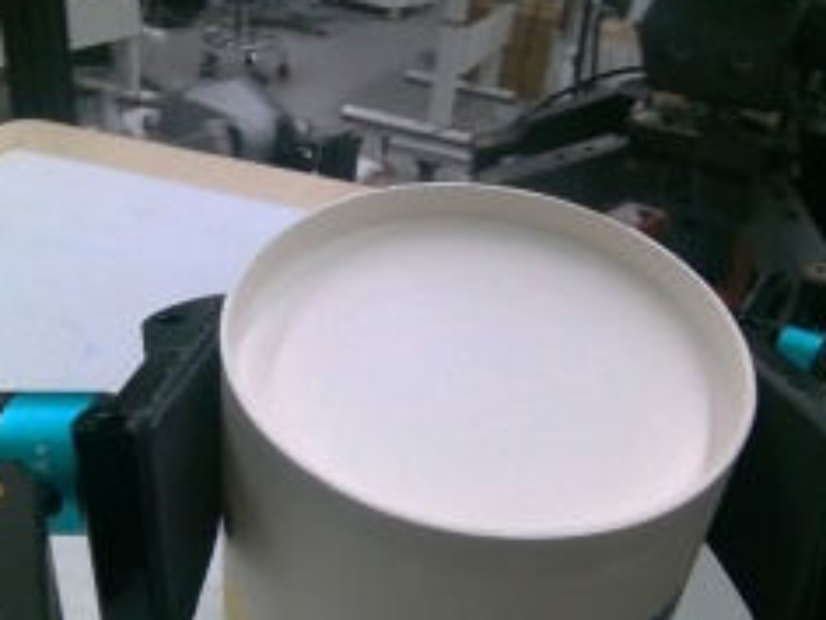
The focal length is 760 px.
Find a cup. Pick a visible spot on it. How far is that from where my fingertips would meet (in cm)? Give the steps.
Where the fingertips would meet: at (446, 393), depth ~ 11.4 cm
Cup: at (477, 502), depth ~ 7.5 cm
Ahead = object depth - fingertip depth = 7.5 - 11.4 = -3.9 cm
Right of the fingertips ~ 0.0 cm
Down from the fingertips ~ 0.8 cm
Straight-line distance = sqrt(ahead**2 + right**2 + down**2) = sqrt((-3.9)**2 + 0.0**2 + 0.8**2) = 4.0 cm
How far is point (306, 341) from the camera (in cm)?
8.8
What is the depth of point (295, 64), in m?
3.397
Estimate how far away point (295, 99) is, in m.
2.942
